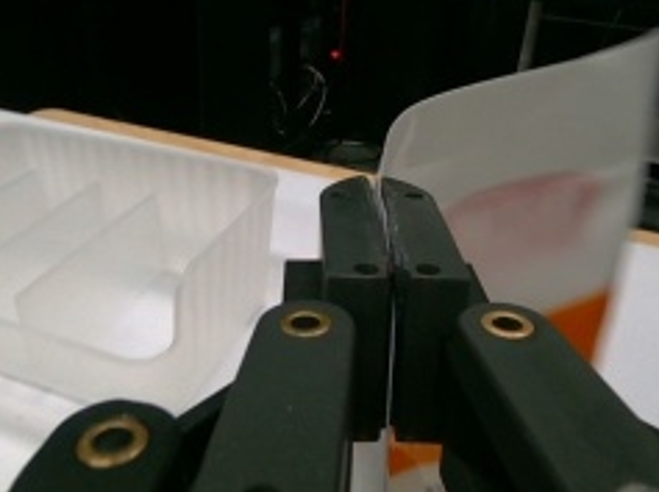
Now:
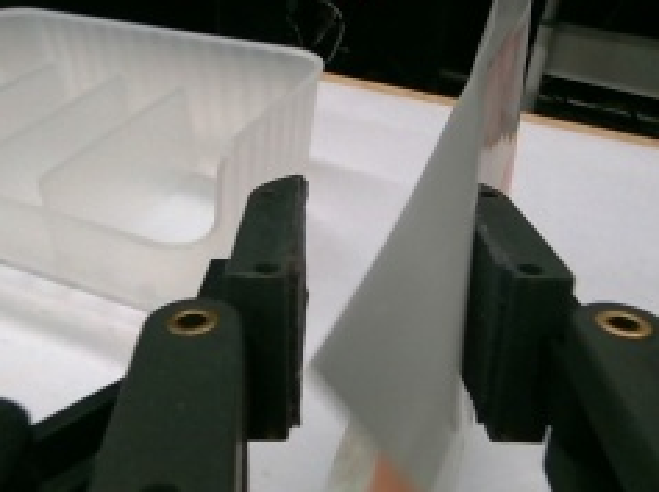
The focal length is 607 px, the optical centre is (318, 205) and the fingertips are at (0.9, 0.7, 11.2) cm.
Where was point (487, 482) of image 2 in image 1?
out of view
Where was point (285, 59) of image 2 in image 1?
[249, 173]
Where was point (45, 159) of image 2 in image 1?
[25, 269]
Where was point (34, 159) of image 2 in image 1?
[14, 270]
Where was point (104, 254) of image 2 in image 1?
[74, 366]
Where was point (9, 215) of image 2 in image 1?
out of view
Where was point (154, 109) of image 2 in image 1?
[128, 217]
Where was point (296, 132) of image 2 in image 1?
[256, 241]
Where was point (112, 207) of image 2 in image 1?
[85, 312]
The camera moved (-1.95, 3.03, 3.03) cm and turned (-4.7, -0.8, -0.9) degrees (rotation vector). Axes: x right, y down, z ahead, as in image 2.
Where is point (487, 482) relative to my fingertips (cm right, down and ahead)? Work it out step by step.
In image 1: out of view, so can't triangulate
Depth by eye ~ 22.4 cm
Right of the camera = (x - centre x) * depth / focal length = (487 - 318) * 22.4 / 607 = 6.2 cm
Down from the camera = (y - centre y) * depth / focal length = (482 - 205) * 22.4 / 607 = 10.2 cm
From the fingertips = (right, down, depth) - fingertips = (6.2, 10.2, 22.4) - (0.9, 0.7, 11.2) = (5.3, 9.5, 11.2) cm
Between the fingers? no
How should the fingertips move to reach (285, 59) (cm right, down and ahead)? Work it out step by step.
In image 1: (249, 173)
Lens distortion: small
With the camera's turn undone = (249, 173) rotated by (4.7, 0.8, 0.9) degrees = (258, 122)
Parallax in y = 122 - 59 = 63 px
Pixels from centre = 122 - 205 = -83 px
Depth = (focal length * move down - pixels from centre * move ahead) / parallax = (607 * 3.03 - (-83) * 3.03) / 63 = (1839.21 - (-251.49)) / 63 = 2090.7 / 63 = 33.2 cm
Right of the camera = (x - centre x) * depth / focal length = (285 - 318) * 33.2 / 607 = -1.8 cm
Down from the camera = (y - centre y) * depth / focal length = (59 - 205) * 33.2 / 607 = -8.0 cm
From the fingertips = (right, down, depth) - fingertips = (-1.8, -8.0, 33.2) - (0.9, 0.7, 11.2) = (-2.7, -8.7, 22.0) cm
Between the fingers? no
